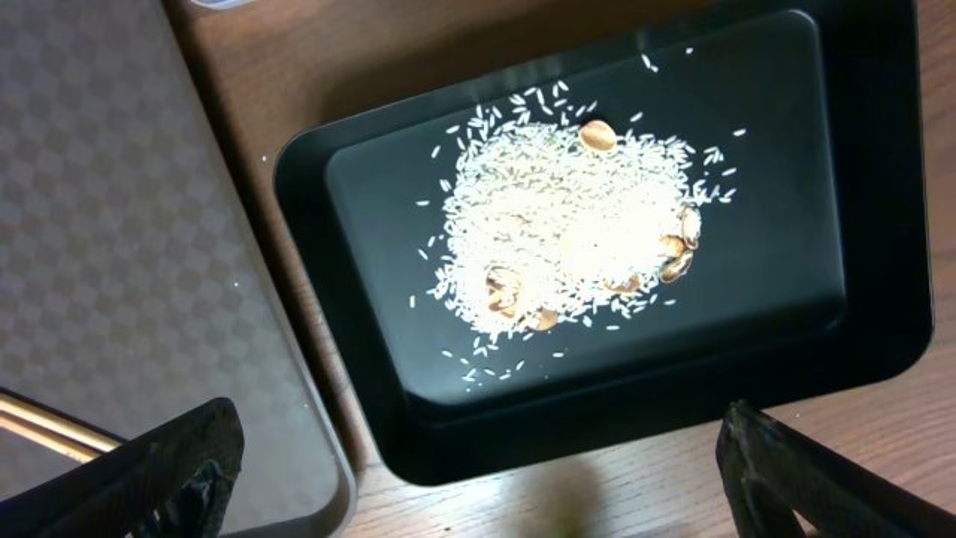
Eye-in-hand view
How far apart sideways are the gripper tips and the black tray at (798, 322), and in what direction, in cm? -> About 17.5 cm to the right.
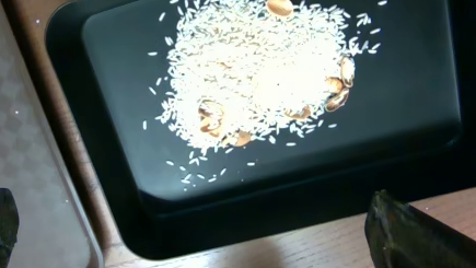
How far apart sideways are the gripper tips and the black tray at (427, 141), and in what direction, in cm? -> About 17.8 cm to the right.
